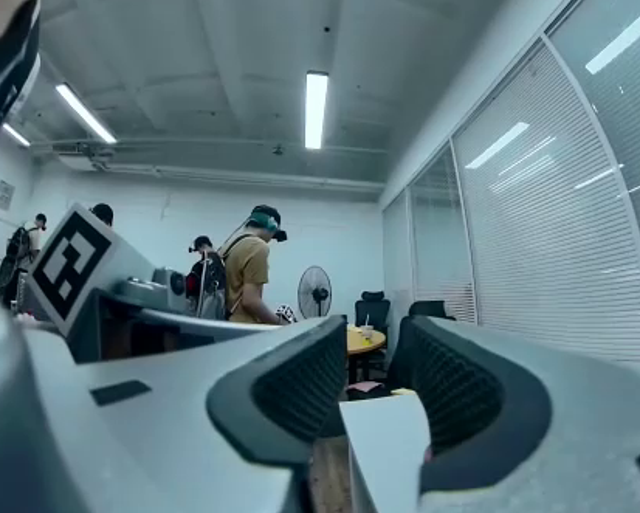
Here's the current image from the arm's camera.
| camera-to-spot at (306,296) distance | 10.8 feet |
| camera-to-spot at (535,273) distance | 2.9 feet |
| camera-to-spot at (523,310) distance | 3.2 feet |
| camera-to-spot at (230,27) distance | 5.9 feet |
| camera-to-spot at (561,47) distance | 1.4 feet |
